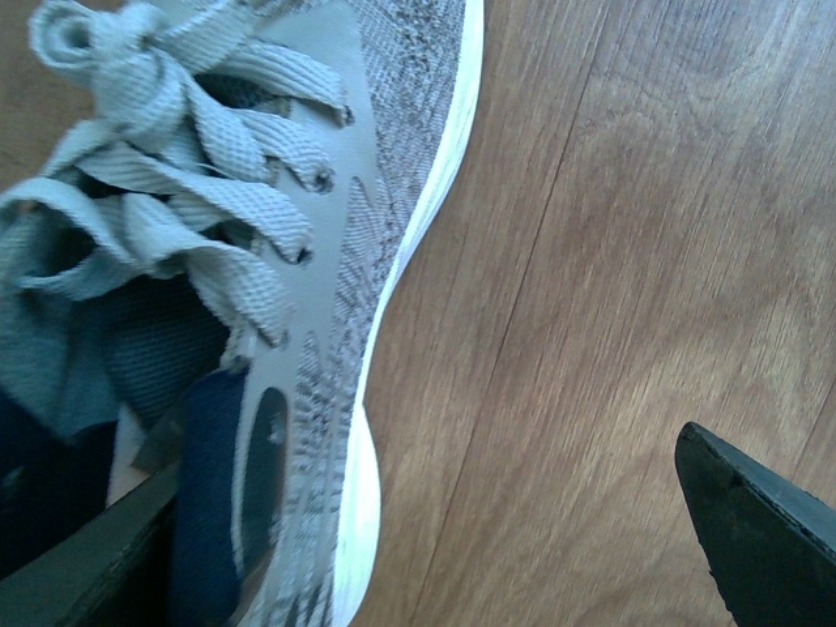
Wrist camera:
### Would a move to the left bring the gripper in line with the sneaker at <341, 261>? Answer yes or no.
yes

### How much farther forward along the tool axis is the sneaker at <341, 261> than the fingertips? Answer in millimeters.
8 mm

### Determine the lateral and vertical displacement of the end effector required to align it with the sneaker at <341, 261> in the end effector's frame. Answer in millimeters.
left 21 mm / up 33 mm

